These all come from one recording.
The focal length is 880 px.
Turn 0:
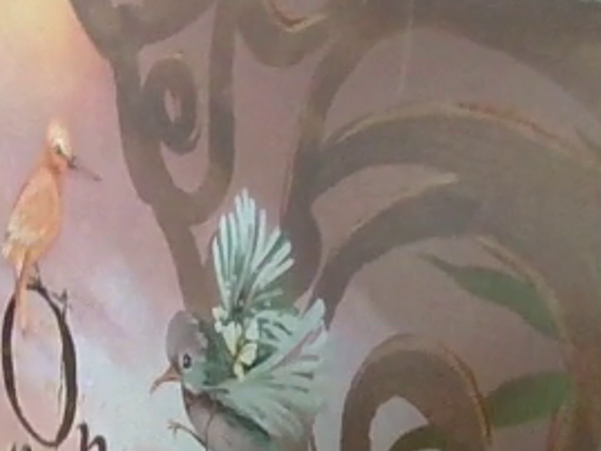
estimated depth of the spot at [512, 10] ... 0.076 m.
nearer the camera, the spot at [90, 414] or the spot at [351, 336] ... The spot at [351, 336].
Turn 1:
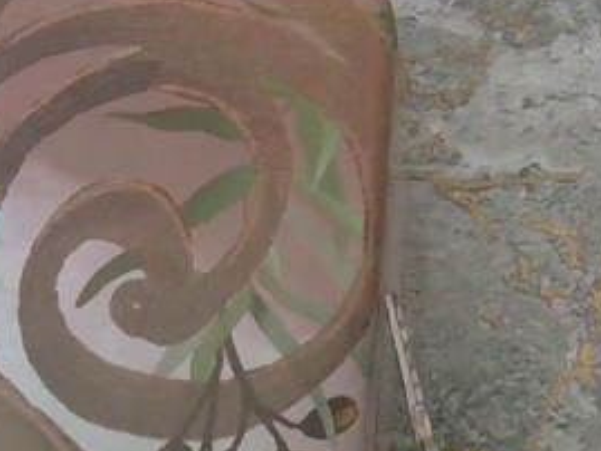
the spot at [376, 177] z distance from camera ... 0.113 m.
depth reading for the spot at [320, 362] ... 0.106 m.
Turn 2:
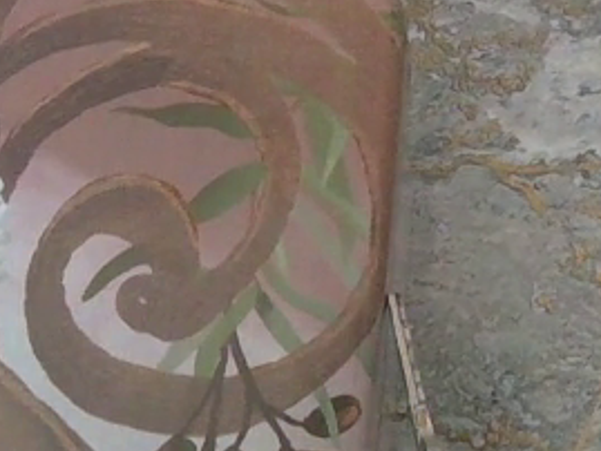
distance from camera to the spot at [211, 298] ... 0.108 m.
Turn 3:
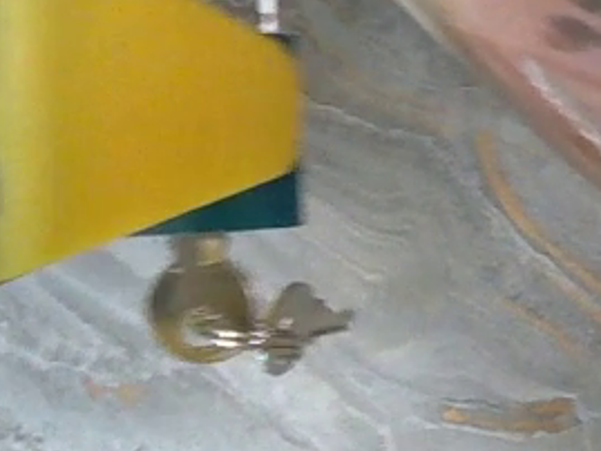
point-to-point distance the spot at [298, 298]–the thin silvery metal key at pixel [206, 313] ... 0.062 m.
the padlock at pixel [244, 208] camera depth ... 0.106 m.
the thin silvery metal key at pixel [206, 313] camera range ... 0.107 m.
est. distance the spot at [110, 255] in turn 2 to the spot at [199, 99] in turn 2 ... 0.023 m.
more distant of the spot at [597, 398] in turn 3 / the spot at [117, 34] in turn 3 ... The spot at [597, 398] in turn 3.
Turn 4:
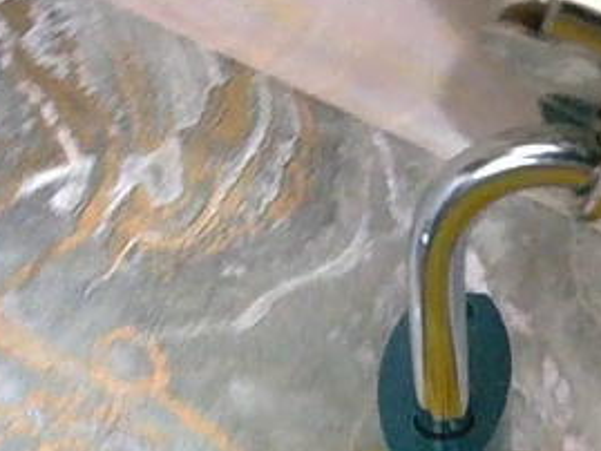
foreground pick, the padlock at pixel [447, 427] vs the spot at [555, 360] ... The padlock at pixel [447, 427].
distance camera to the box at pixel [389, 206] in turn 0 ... 0.081 m.
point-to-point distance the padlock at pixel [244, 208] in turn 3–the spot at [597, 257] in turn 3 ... 0.069 m.
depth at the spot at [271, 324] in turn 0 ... 0.095 m.
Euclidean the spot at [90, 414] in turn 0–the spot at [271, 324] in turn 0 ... 0.044 m.
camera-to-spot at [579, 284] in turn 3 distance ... 0.146 m.
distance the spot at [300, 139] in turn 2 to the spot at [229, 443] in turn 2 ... 0.038 m.
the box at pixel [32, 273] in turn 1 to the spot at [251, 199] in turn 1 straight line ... 0.027 m.
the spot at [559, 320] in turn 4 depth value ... 0.107 m.
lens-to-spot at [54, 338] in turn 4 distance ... 0.113 m.
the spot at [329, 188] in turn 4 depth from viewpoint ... 0.112 m.
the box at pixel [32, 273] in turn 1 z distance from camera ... 0.111 m.
